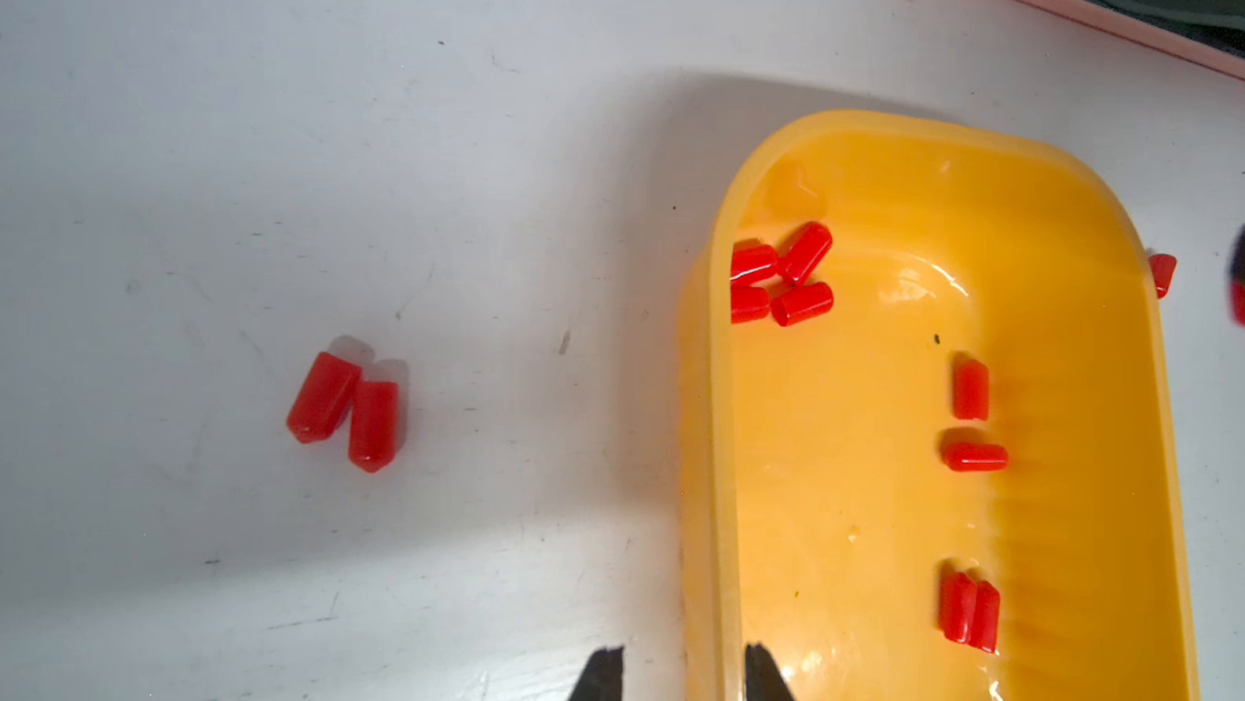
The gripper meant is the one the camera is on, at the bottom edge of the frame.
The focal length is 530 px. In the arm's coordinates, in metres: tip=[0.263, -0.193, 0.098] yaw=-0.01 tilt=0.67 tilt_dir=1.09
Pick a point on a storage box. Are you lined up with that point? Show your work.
Storage box: at (1081, 481)
Going straight down, the gripper lands at: (597, 563)
Gap right in the image ~ 0.172 m
Gap up in the image ~ 0.024 m
Image right, in the arm's axes = (cos(yaw), sin(yaw)) = (cos(-0.01), sin(-0.01)) = (1.000, -0.010)
Image up, in the arm's axes = (-sin(yaw), cos(yaw)) = (0.010, 1.000)
Move = gap right * image right + gap up * image up = 0.172 * (1.000, -0.010) + 0.024 * (0.010, 1.000) = (0.172, 0.022) m
Goal = tip + move = (0.263, -0.193) + (0.172, 0.022) = (0.435, -0.171) m
Length of the move = sqrt(0.172**2 + 0.022**2) = 0.173 m
Lined up (within 0.02 m)? 0.173 >= 0.02, so no
